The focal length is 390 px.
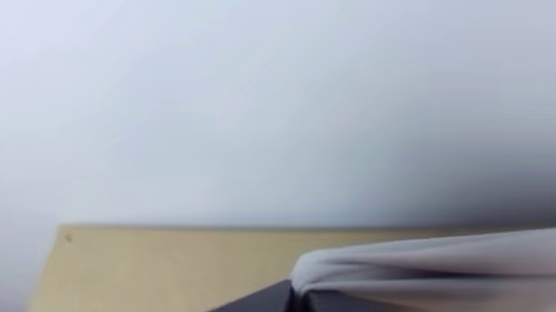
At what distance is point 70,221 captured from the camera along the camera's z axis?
0.521 meters

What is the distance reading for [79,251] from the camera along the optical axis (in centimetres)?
47.4

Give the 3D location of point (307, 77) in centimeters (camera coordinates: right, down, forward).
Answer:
(3.2, -8.8, 42.0)

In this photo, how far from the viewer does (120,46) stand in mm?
373

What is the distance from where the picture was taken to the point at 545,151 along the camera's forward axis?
516 mm

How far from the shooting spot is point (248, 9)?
0.366m

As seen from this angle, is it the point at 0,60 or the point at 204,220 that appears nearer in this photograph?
the point at 0,60

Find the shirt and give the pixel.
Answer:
(513,272)

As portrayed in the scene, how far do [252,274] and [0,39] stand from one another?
428 mm

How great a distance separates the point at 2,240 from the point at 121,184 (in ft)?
0.971

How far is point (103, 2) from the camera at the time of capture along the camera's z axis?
34.1 centimetres

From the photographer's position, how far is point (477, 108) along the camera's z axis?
461 millimetres

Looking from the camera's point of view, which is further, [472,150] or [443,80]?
[472,150]

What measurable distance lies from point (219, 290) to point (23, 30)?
388mm

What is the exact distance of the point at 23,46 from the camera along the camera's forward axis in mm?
352

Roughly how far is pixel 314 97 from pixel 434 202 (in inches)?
10.87

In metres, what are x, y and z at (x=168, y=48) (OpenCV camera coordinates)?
(-0.115, -0.114, 0.383)

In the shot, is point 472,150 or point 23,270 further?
point 23,270
